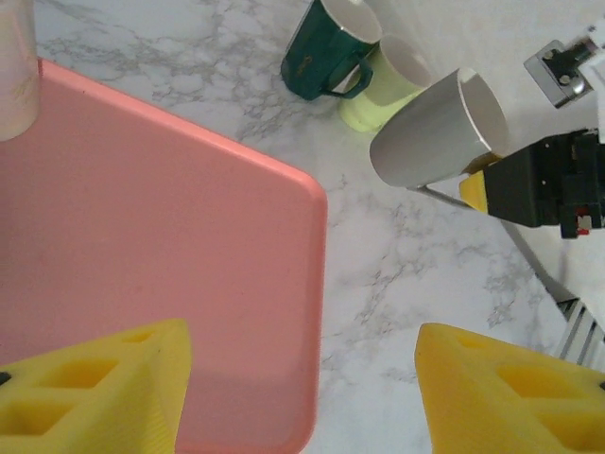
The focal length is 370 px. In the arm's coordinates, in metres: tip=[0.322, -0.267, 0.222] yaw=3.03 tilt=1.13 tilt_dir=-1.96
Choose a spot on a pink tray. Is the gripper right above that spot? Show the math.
Pink tray: pixel (142, 218)
Where the gripper would land: (152, 400)
Error right in the picture ≈ -0.036 m
Error up in the picture ≈ 0.133 m
Picture right, in the arm's axes = (cos(yaw), sin(yaw)) = (cos(3.03), sin(3.03)) = (-0.994, 0.111)
Picture up, in the arm's axes = (-sin(yaw), cos(yaw)) = (-0.111, -0.994)
Move = error right × picture right + error up × picture up = -0.036 × (-0.994, 0.111) + 0.133 × (-0.111, -0.994) = (0.021, -0.136) m
Target = tip + move = (0.322, -0.267) + (0.021, -0.136) = (0.343, -0.403) m
Length of the move = √(0.021² + (-0.136)²) = 0.138 m
Lined up (within 0.02 m)? 0.138 ≥ 0.02, so no
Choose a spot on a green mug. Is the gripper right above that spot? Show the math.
Green mug: pixel (338, 32)
Where the gripper would land: (152, 400)
Error right in the picture ≈ 0.092 m
Error up in the picture ≈ 0.341 m
Picture right, in the arm's axes = (cos(yaw), sin(yaw)) = (cos(3.03), sin(3.03)) = (-0.994, 0.111)
Picture up, in the arm's axes = (-sin(yaw), cos(yaw)) = (-0.111, -0.994)
Move = error right × picture right + error up × picture up = 0.092 × (-0.994, 0.111) + 0.341 × (-0.111, -0.994) = (-0.129, -0.329) m
Target = tip + move = (0.322, -0.267) + (-0.129, -0.329) = (0.193, -0.596) m
Length of the move = √((-0.129)² + (-0.329)²) = 0.353 m
Lined up (within 0.02 m)? 0.353 ≥ 0.02, so no
